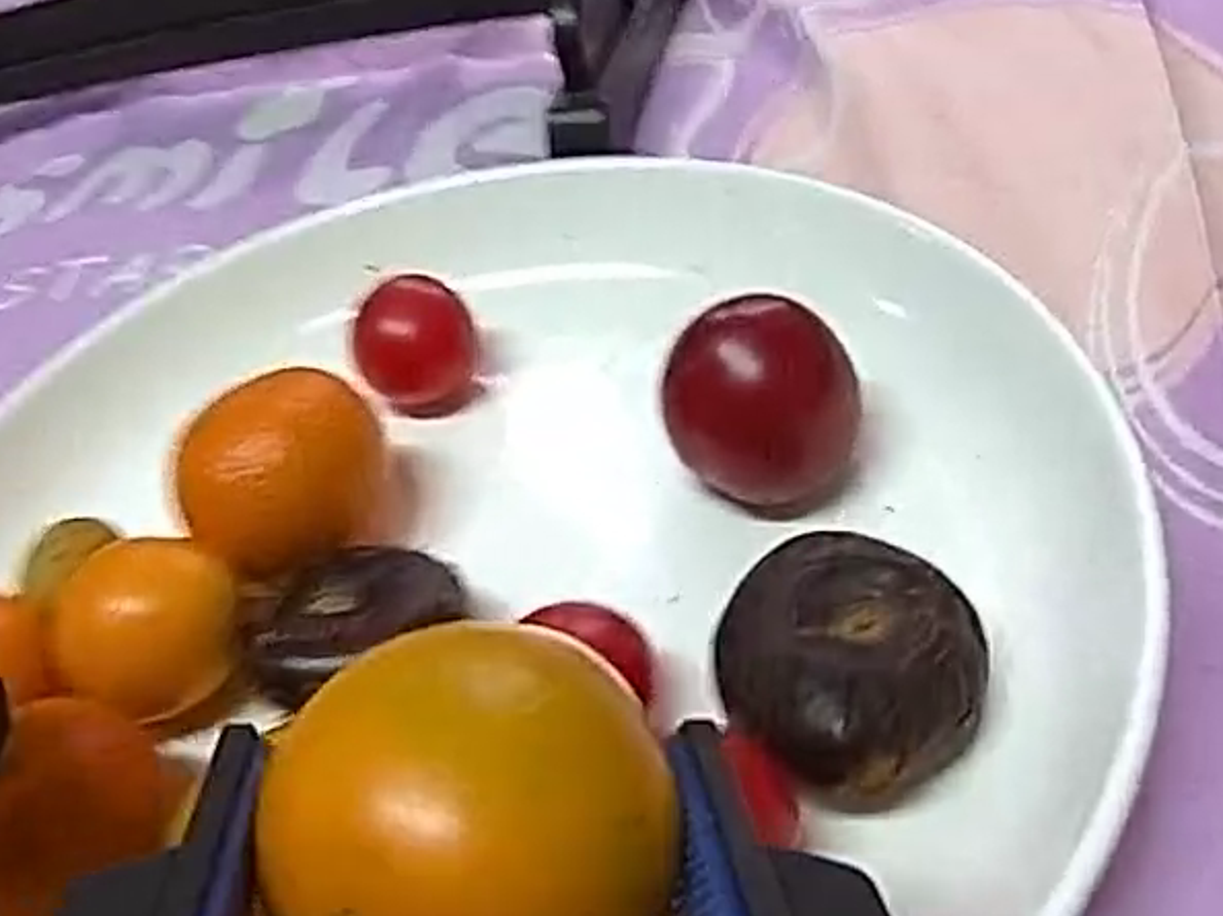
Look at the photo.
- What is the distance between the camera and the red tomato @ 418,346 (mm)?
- 279 millimetres
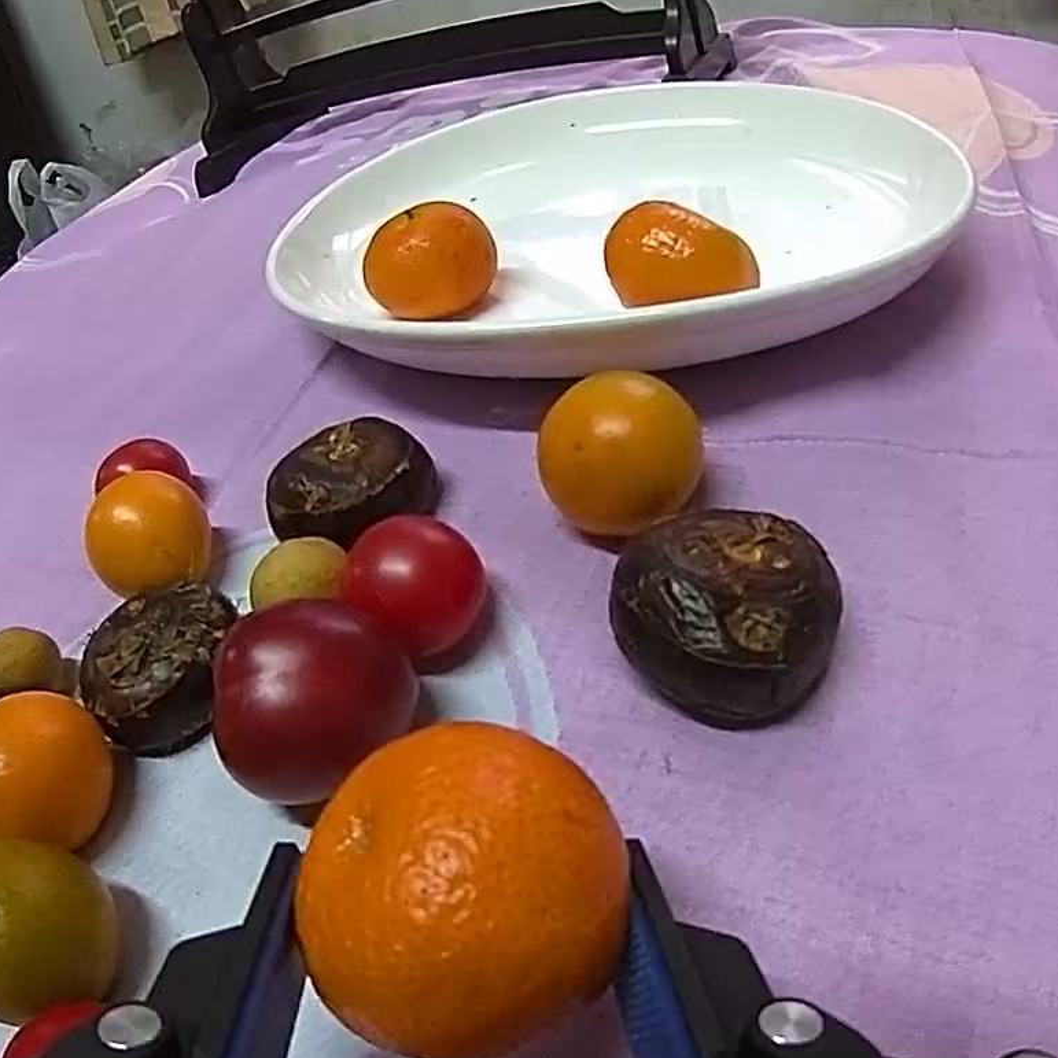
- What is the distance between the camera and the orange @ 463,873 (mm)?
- 91 millimetres
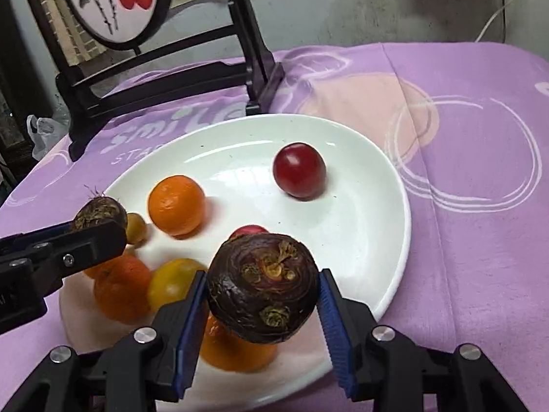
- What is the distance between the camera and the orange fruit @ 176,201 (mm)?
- 208 millimetres
